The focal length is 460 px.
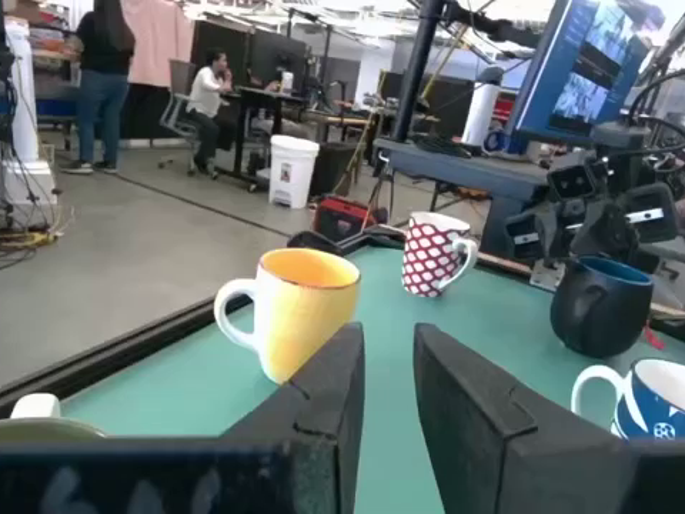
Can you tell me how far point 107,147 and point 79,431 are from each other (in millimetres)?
5053

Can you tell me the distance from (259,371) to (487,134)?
125.0cm

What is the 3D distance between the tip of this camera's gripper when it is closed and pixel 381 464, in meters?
0.26

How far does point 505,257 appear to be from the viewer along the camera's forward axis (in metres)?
1.12

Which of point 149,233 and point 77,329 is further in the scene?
point 149,233

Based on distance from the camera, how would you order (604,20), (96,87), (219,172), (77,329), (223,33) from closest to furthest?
(604,20) → (77,329) → (96,87) → (223,33) → (219,172)

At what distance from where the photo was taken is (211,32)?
4.74 meters

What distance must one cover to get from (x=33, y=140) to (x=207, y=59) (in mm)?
2247

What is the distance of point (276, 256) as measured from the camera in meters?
0.41

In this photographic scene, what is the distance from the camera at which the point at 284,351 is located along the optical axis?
387 mm

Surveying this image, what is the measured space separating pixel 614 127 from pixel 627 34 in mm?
797

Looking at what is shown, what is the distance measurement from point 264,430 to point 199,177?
540.6 cm

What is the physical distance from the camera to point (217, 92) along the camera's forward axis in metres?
4.74

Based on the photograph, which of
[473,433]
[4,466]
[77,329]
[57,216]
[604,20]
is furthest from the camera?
[57,216]

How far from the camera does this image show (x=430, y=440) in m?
0.09

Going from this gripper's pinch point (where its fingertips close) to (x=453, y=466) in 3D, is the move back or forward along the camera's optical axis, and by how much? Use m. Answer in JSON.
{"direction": "back", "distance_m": 0.032}

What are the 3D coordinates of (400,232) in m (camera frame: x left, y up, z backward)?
(-0.113, 0.049, -0.905)

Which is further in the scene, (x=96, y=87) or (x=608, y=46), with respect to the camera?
(x=96, y=87)

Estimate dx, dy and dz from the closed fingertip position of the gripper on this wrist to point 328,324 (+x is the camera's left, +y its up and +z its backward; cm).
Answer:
(2.3, -3.5, -27.0)

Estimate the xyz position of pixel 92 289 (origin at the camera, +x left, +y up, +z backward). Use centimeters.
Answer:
(130.9, -16.8, -241.5)

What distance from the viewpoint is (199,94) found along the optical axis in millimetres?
4730

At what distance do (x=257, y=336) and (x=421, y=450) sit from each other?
16.2 cm

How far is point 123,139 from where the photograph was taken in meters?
5.52

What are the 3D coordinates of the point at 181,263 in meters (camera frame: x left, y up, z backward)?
(1.007, -0.041, -2.905)

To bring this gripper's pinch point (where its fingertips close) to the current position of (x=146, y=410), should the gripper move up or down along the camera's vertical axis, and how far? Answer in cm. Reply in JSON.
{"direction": "down", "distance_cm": 9.6}

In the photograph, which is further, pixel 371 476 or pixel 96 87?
pixel 96 87

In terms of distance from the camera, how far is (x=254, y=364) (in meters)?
0.42
